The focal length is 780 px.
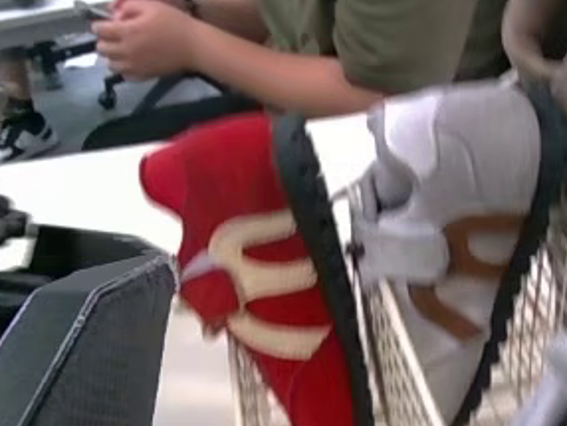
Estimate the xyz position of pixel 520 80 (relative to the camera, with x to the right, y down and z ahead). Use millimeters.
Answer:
(91, -51, 294)

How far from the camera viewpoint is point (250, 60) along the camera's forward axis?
92.1cm

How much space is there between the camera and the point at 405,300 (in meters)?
0.303

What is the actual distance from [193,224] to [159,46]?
26.09 inches

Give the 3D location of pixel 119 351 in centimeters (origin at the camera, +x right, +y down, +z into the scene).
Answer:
(-1.7, 1.5, 8.3)

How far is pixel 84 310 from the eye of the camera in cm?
7.9

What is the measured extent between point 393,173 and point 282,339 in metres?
0.080

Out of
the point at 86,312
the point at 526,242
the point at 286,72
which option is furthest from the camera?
the point at 286,72

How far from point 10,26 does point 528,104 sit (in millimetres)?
1038

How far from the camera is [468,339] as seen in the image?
316 mm

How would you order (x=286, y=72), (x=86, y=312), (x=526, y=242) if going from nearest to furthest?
1. (x=86, y=312)
2. (x=526, y=242)
3. (x=286, y=72)

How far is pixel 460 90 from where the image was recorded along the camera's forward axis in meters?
0.274

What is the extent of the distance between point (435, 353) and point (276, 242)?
0.083 meters

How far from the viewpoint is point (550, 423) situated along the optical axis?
0.171 m

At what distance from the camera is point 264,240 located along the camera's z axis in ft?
0.966

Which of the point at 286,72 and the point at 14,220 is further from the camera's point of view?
the point at 286,72

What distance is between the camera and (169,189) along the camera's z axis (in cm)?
30.0

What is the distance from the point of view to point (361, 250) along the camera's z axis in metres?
0.304

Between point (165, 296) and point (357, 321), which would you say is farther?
point (357, 321)

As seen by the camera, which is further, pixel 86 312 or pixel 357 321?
pixel 357 321

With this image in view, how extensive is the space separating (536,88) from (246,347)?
14.9cm

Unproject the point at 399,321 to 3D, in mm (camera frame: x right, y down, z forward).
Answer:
(42, 39, 277)

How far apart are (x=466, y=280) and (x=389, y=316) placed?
0.037 metres
